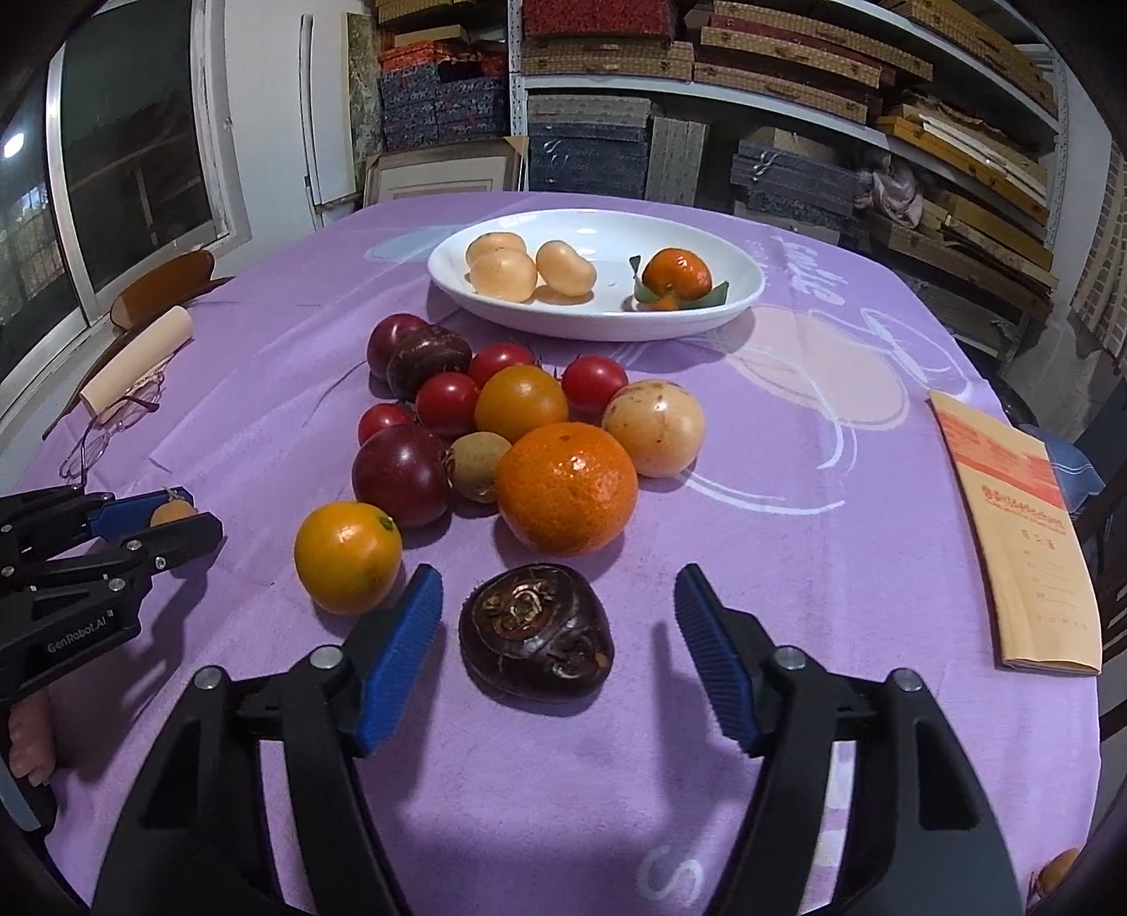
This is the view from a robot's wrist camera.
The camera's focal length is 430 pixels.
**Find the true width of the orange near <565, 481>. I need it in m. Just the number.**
0.046

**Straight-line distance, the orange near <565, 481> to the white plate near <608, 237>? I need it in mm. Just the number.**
348

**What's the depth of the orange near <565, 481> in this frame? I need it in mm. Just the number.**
132

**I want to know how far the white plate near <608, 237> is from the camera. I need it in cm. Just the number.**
38.6

